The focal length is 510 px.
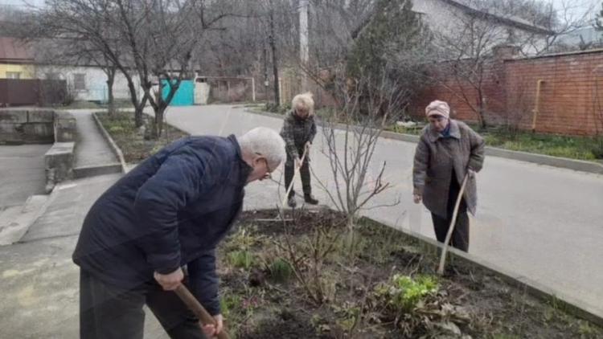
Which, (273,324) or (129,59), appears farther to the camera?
(129,59)

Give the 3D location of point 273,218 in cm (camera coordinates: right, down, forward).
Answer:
(-30, 53, 555)

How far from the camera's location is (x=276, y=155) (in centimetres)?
220

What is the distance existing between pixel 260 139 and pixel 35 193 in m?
9.06

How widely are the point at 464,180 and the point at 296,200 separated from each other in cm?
319

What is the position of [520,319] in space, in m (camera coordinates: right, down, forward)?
(1.37, 0.94, 3.18)

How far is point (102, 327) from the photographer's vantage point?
7.00ft

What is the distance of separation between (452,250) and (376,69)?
1317 centimetres

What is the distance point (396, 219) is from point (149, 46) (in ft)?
30.0

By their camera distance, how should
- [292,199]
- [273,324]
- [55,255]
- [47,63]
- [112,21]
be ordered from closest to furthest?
[273,324], [55,255], [292,199], [112,21], [47,63]

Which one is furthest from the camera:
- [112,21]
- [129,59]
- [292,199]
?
[129,59]

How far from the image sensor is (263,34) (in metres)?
25.5

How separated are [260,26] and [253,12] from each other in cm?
839

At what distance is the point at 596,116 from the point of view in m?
11.0

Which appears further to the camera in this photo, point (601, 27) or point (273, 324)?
point (601, 27)

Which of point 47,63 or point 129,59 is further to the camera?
point 47,63

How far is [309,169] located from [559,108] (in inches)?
316

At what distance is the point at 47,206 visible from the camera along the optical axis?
759cm

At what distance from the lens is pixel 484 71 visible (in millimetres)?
14227

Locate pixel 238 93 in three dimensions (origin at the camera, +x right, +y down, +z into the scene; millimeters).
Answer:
(-4885, -5881, 39438)

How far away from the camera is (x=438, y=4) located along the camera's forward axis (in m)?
27.8

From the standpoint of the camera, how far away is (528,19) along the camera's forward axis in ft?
78.1

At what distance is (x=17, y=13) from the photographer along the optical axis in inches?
593
